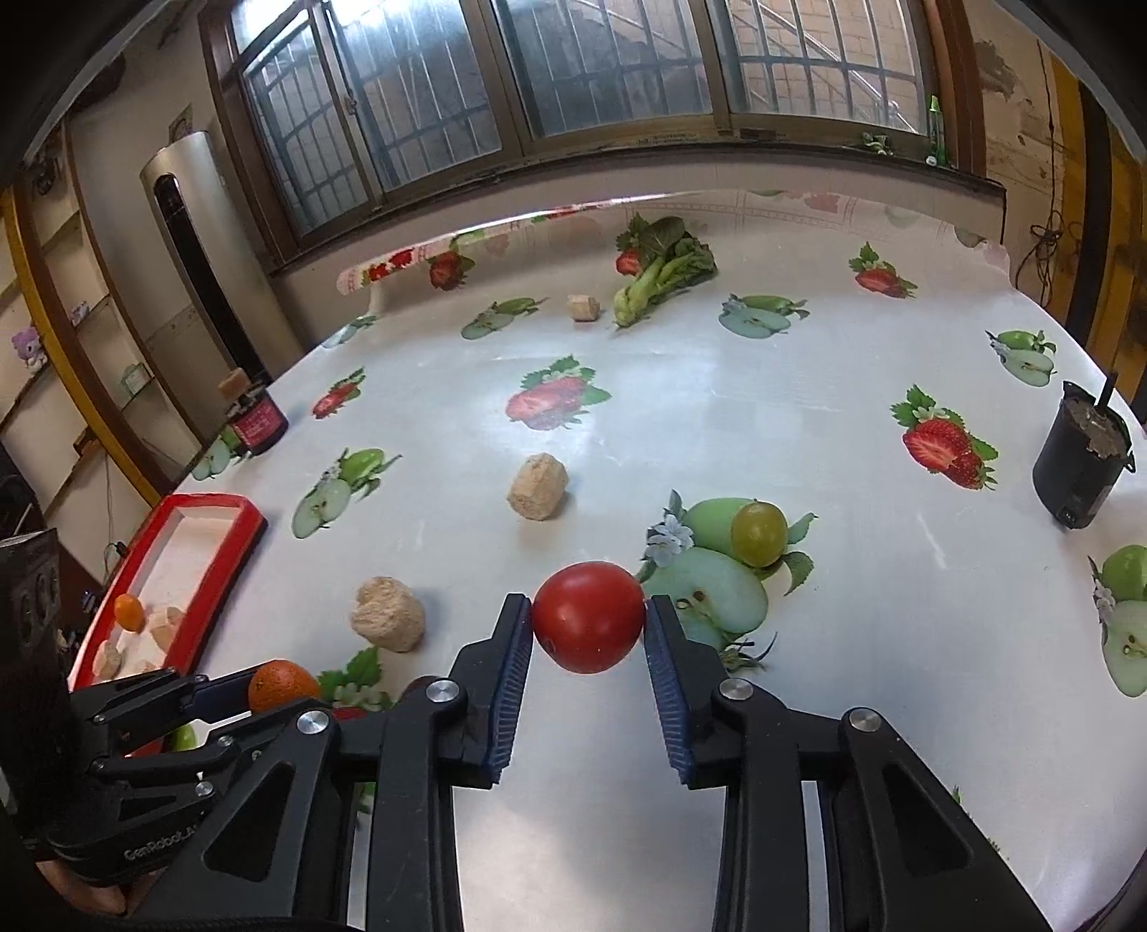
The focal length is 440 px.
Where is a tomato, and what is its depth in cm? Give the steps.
Position in the image: (588, 626)
Opposite edges: (548, 655), (631, 573)
Size in pixels = sqrt((631 - 548)**2 + (655 - 573)**2) = 117 px
Real size ~ 3.2 cm
Distance = focal length * real size / size in pixels = 440 * 3.2 / 117 = 12.0 cm
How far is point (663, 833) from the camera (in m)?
0.118
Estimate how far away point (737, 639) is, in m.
0.163
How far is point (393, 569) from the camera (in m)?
0.227
